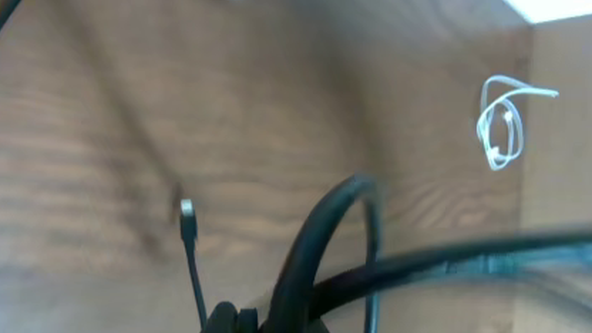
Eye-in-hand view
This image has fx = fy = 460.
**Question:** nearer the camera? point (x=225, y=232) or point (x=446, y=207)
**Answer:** point (x=225, y=232)

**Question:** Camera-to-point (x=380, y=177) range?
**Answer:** 487mm

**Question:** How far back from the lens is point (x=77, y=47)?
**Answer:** 245mm

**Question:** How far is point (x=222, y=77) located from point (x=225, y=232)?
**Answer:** 111mm

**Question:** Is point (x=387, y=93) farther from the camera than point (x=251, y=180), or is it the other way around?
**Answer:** point (x=387, y=93)

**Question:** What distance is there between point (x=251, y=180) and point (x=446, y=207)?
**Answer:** 348mm

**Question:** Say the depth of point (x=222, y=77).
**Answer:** 323mm

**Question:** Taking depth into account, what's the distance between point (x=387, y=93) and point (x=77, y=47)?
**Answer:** 325mm

